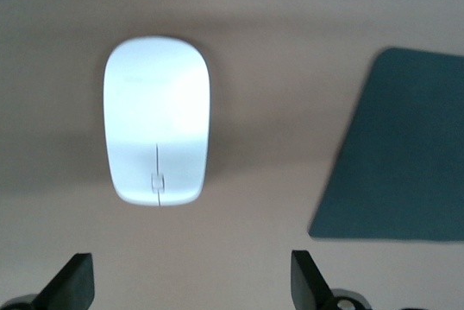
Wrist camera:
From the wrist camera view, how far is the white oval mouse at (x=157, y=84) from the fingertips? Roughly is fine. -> The fingertips are 0.09 metres from the white oval mouse at (x=157, y=84).
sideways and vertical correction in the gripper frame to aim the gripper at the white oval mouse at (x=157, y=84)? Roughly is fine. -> To center the white oval mouse at (x=157, y=84) on the tool axis, the gripper moves 0.02 metres left and 0.09 metres up.
